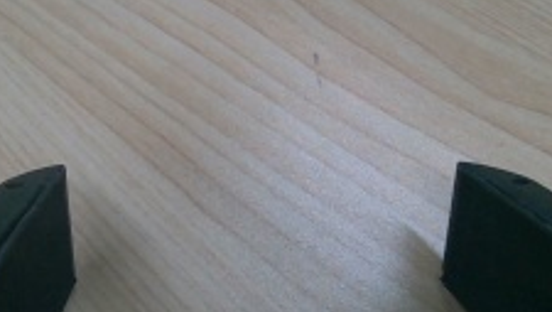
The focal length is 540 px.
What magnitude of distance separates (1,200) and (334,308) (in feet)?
0.206

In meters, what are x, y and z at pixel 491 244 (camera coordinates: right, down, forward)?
(0.031, 0.013, 0.081)

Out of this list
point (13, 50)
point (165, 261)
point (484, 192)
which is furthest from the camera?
point (13, 50)

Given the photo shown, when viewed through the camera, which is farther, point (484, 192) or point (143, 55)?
point (143, 55)

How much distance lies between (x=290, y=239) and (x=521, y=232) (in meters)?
0.045

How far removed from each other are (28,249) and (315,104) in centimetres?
7.5

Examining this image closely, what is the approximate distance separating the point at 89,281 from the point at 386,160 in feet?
0.221

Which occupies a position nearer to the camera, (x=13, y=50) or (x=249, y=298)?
(x=249, y=298)

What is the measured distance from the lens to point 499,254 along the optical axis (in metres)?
0.080

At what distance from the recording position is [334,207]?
11.3 centimetres

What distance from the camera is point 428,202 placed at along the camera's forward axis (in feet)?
0.381

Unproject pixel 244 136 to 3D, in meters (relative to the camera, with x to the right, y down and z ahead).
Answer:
(-0.007, -0.004, 0.120)

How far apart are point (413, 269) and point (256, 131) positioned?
0.043 m

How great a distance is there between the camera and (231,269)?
0.104 metres

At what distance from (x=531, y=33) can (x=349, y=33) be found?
4.6 cm

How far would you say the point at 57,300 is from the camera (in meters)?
0.088

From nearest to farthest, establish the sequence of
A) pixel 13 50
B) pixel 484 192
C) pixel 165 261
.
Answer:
1. pixel 484 192
2. pixel 165 261
3. pixel 13 50

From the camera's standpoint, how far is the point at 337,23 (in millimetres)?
139

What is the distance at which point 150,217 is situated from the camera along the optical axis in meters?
0.108

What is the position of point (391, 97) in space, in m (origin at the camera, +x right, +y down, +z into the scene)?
(0.027, -0.014, 0.129)

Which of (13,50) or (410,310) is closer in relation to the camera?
(410,310)

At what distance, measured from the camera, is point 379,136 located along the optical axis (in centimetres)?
12.3

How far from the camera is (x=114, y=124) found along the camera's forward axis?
0.118 meters
